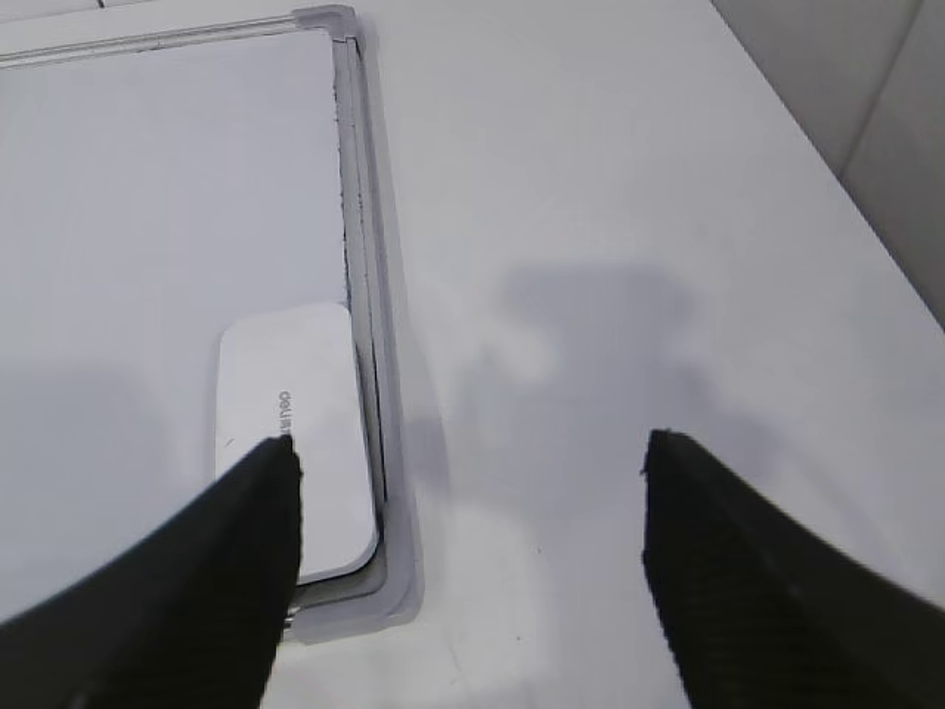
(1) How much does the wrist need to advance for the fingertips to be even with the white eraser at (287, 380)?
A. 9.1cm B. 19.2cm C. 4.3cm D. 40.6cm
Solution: B
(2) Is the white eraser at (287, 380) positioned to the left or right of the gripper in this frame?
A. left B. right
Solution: A
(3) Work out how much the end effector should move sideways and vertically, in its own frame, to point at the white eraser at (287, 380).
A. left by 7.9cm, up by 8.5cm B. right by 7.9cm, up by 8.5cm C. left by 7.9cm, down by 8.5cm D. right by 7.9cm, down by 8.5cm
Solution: C
